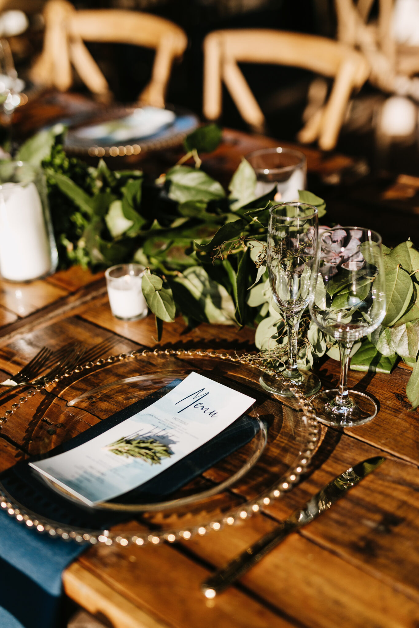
Measured along its longest side, the glass charger plate near x=132, y=144 is about 271 millimetres.
In reality, the glass votive holder near x=279, y=172 is 87 millimetres wide.
Judging from the image, the wine glass near x=347, y=311 is about 214 millimetres long.
The wine glass near x=347, y=311 is at a depth of 975 millimetres.
The estimated distance from the menu card near x=146, y=440 to the glass charger plate near x=132, y=144 is 925 millimetres.
